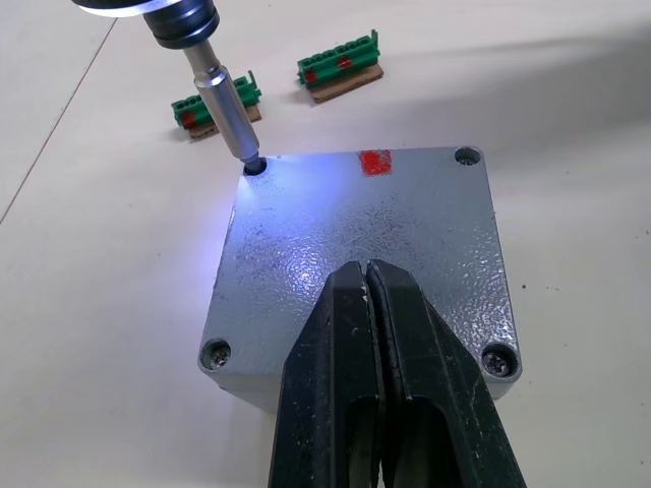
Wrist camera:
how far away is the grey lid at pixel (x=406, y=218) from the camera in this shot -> ~115 mm.
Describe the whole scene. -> A grey box with a recessed hole near each corner and a red mark along its top edge sits on a pale surface. A screwdriver-like tool with a metal shaft reaches into the top-left corner hole, while black gripper jaws extend over the box from the bottom of the view. Two small green pieces with red marks lie behind the box.
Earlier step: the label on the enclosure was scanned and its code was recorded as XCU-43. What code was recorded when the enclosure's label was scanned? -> The recorded code was XCU-43.
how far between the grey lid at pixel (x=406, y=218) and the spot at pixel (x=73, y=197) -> ~167 mm.
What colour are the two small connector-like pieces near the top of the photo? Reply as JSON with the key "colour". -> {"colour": "green"}
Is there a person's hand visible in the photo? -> No, there is no hand visible in the photo.
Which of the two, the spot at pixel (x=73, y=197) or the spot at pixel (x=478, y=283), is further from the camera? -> The spot at pixel (x=73, y=197).
